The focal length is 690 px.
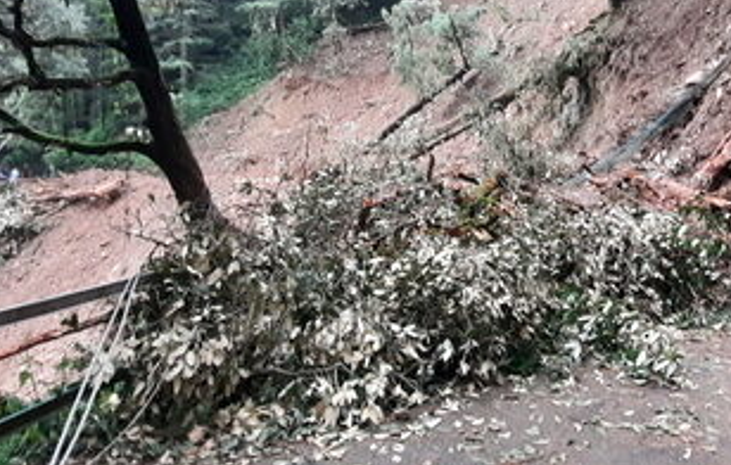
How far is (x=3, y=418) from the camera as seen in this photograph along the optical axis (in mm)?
4228

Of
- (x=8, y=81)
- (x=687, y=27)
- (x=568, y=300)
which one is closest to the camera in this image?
(x=568, y=300)

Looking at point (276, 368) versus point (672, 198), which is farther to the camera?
point (672, 198)

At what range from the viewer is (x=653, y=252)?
20.0 feet

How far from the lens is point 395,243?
18.5ft

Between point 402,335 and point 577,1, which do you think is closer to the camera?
point 402,335

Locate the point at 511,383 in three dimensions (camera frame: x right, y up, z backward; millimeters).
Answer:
(1065, -1040, -4964)

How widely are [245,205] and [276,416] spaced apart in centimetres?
191

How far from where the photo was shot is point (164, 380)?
4570 mm

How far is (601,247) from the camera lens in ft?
19.9

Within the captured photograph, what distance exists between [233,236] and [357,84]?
23.8 metres

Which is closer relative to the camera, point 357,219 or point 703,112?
point 357,219

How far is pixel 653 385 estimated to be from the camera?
15.8 ft

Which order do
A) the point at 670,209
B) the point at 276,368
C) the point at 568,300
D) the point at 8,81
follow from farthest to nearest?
the point at 8,81, the point at 670,209, the point at 568,300, the point at 276,368

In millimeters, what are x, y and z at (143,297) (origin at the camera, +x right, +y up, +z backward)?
(-1332, -360, -4874)

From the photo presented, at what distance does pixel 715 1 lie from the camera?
461 inches

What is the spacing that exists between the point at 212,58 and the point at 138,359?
33442 mm

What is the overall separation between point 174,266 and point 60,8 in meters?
21.4

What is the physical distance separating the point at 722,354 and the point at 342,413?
121 inches

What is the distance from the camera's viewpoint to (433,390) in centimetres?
483

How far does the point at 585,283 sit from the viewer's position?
19.2ft

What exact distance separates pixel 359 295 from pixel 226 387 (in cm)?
98

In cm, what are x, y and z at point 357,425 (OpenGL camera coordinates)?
(1, -113, -451)
